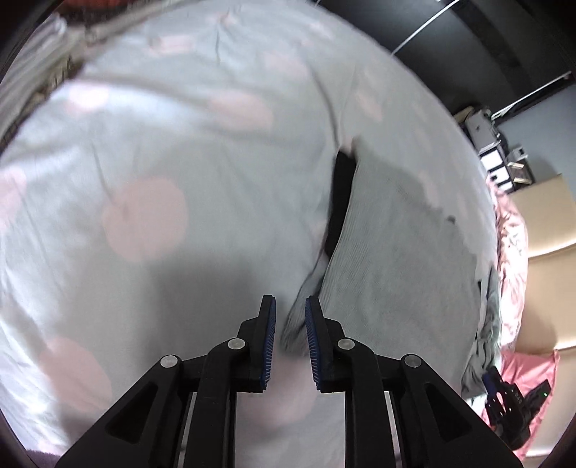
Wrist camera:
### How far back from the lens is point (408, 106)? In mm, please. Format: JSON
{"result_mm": 339}

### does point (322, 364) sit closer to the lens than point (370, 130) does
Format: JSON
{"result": true}

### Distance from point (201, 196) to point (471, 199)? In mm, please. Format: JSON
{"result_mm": 474}

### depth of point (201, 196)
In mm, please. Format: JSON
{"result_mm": 155}

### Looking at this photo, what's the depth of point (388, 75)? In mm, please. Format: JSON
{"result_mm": 359}

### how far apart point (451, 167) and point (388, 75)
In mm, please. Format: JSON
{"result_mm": 254}

